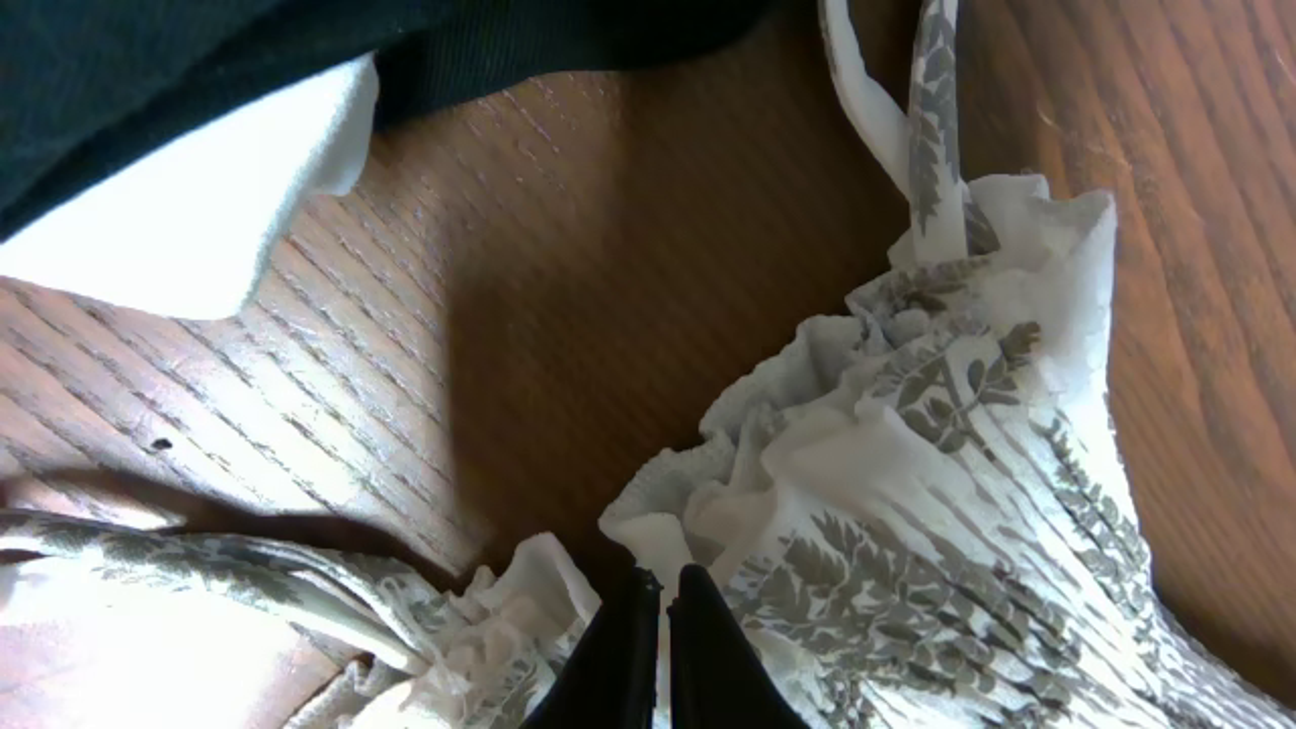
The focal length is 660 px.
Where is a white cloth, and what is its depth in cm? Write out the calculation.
Position in the image: (154, 244)
Edges: (172, 143), (254, 287)
Span in pixels = sqrt((254 - 172)^2 + (287 - 143)^2) = 166 px
True span: about 1.7 cm
Depth = focal length * true span / span in pixels = 660 * 1.7 / 166 = 6.8 cm
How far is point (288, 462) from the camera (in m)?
0.12
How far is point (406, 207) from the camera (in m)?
0.12
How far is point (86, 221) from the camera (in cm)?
6.4
